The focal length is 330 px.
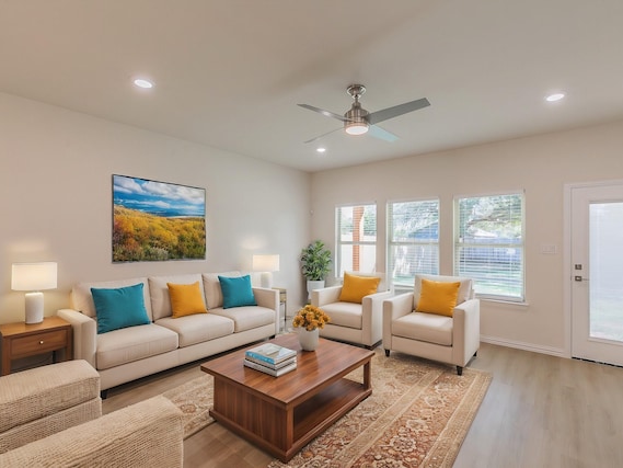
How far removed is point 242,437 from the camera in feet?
7.52

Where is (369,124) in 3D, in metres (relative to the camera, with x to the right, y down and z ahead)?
(0.50, -0.93, 2.75)

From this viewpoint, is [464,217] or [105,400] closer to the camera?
[105,400]

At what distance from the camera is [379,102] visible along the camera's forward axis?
3.11 m

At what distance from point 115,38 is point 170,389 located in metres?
2.82

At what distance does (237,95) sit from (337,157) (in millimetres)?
2403

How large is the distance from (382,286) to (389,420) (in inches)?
84.8

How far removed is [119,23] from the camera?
2.07 metres

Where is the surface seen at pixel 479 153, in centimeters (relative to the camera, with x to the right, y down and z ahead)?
(230, -109, 440)

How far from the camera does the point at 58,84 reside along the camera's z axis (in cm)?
290

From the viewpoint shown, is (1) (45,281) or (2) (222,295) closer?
(1) (45,281)

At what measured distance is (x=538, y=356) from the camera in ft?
12.4

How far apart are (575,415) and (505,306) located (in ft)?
5.90

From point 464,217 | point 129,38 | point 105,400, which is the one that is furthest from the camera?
point 464,217

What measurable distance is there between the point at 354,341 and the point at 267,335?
1123 millimetres

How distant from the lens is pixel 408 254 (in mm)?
5149

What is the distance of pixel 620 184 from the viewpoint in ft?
11.3

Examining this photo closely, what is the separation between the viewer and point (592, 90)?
109 inches

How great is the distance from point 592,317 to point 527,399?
1.64 meters

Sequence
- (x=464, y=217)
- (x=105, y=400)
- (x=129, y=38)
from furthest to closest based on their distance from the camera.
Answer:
1. (x=464, y=217)
2. (x=105, y=400)
3. (x=129, y=38)

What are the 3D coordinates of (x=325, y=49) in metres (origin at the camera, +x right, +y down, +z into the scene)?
(0.10, -1.28, 2.27)

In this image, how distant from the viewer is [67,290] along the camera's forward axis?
3446mm

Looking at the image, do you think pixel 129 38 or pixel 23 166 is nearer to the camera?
pixel 129 38
